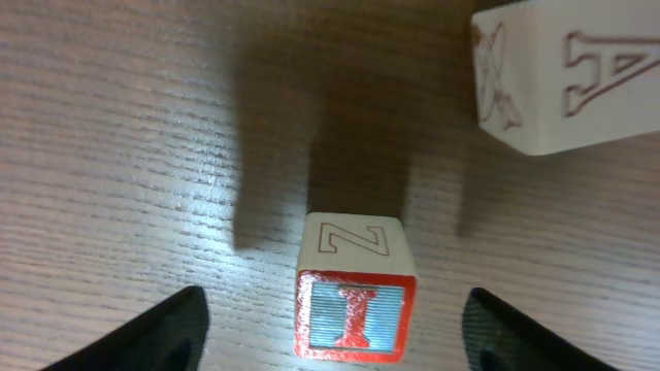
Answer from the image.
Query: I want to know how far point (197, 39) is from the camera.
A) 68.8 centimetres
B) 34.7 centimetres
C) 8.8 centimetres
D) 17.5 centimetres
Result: C)
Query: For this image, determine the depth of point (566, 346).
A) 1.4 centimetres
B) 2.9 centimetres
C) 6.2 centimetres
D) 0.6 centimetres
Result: C)
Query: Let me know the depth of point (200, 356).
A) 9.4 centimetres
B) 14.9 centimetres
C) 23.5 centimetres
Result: A)
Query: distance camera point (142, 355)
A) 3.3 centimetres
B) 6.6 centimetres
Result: B)
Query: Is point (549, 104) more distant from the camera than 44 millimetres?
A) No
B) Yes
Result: B)
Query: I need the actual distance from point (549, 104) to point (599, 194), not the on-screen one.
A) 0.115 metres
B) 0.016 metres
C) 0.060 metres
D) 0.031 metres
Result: C)
